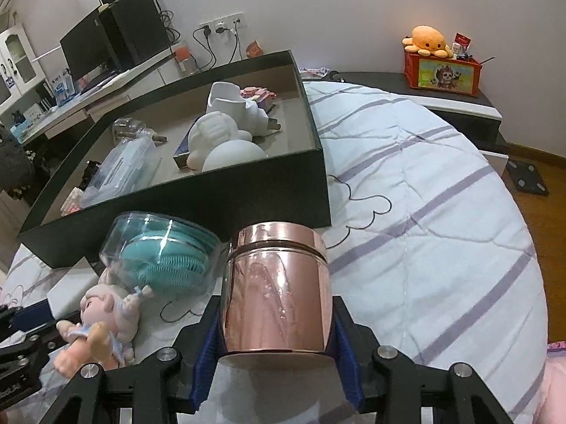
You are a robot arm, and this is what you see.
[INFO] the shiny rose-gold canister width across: 4.2 cm
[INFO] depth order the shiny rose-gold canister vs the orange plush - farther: the orange plush
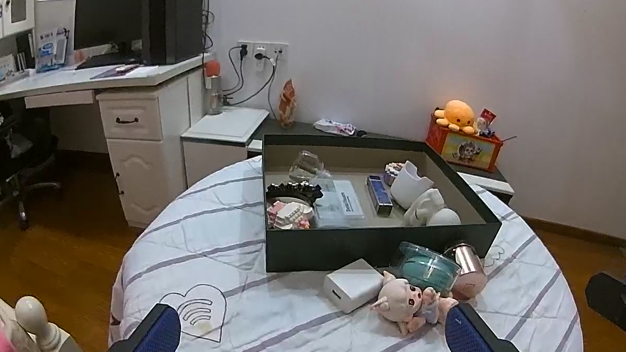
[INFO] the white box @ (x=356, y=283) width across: 5.3 cm
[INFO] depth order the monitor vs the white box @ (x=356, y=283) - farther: the monitor
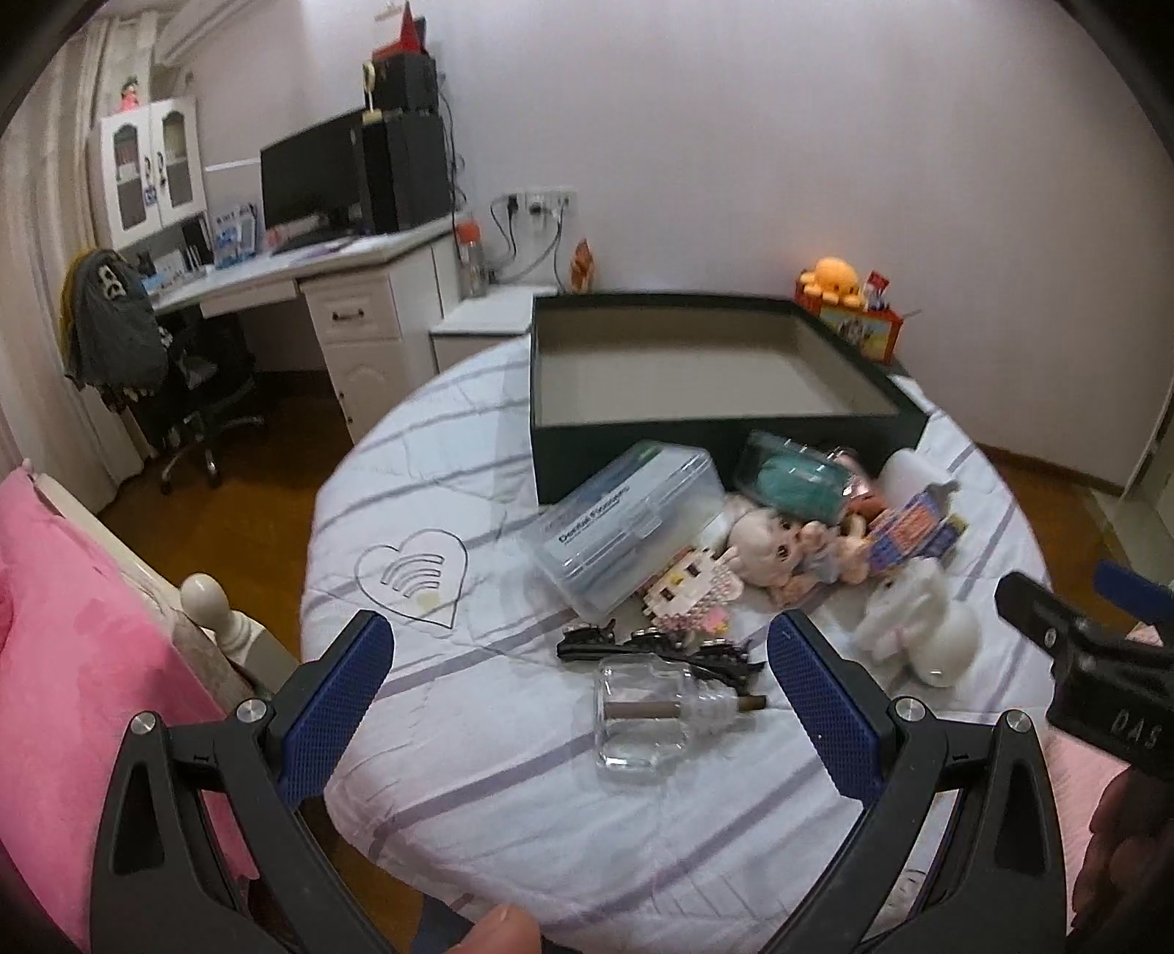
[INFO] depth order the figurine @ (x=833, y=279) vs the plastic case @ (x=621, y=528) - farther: the figurine
